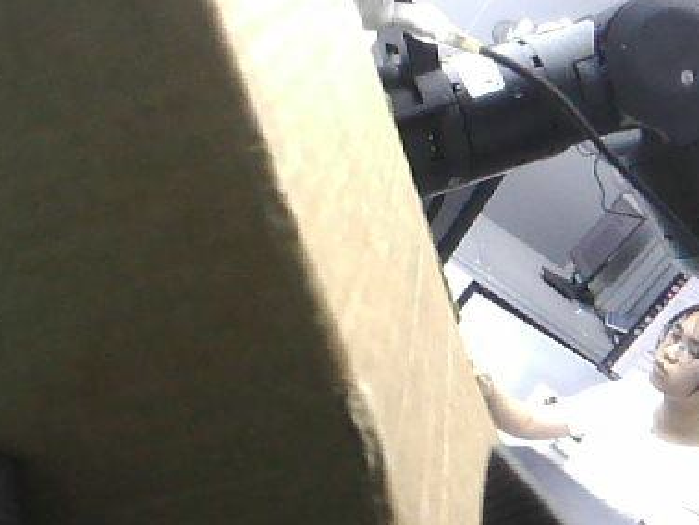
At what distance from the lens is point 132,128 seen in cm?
9.5

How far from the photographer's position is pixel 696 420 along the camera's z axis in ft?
4.941

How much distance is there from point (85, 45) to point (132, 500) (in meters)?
0.056

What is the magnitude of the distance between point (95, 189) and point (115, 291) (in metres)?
0.012

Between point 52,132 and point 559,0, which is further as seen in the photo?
point 559,0

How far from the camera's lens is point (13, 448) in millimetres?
111

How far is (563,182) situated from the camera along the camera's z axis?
2906 mm

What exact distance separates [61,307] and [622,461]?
1551 millimetres

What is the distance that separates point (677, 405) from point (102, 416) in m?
1.519

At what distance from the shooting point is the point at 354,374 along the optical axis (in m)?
0.105

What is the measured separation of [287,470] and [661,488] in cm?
148.2

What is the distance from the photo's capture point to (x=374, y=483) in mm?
109

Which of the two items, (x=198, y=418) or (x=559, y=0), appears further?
(x=559, y=0)

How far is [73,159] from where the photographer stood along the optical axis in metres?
0.096

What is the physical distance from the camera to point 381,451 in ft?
0.360

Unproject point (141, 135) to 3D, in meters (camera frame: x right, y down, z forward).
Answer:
(-0.022, -0.013, 0.095)

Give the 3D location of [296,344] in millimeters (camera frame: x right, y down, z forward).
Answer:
(-6, 9, 102)

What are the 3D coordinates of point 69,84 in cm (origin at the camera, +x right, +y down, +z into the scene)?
(-2.9, -1.9, 9.3)

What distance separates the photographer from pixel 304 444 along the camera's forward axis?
0.351ft

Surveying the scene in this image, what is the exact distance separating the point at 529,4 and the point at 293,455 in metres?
2.825
